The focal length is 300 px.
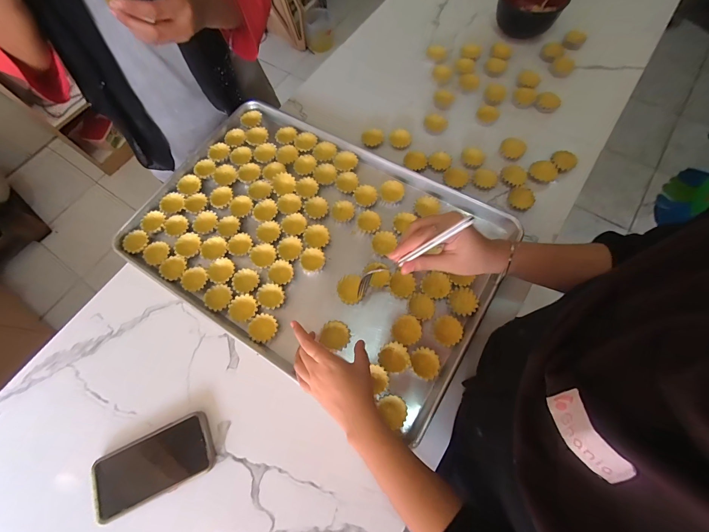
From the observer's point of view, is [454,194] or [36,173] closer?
[454,194]

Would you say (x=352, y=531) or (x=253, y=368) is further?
(x=253, y=368)

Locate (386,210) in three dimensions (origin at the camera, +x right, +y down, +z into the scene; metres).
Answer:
(0.058, -0.102, 0.554)

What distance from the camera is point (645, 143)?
4.491 ft

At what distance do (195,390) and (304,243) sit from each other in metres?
0.28

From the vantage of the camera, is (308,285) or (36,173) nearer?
(308,285)

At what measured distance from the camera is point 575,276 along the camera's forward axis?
0.35 m

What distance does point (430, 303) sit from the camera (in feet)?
1.54

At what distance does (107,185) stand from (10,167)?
1.204 ft

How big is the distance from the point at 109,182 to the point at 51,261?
1.531 feet

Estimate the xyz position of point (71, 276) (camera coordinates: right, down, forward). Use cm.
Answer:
(-128.0, 4.9, 136.3)

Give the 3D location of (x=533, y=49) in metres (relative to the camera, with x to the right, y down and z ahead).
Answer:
(0.372, -0.449, 0.627)

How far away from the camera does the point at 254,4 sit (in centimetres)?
54.6

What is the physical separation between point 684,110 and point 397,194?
1.71 meters

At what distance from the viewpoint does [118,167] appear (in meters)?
1.60

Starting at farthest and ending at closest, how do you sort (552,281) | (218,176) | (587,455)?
1. (218,176)
2. (552,281)
3. (587,455)

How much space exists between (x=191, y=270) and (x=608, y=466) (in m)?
0.55

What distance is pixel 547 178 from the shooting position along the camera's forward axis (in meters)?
0.53

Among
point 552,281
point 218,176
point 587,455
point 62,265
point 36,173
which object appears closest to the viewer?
point 587,455

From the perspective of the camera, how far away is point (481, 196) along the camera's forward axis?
1.759 ft

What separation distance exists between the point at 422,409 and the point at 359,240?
0.28 m

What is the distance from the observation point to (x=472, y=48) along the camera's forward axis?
63.9 cm

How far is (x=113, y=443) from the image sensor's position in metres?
0.43
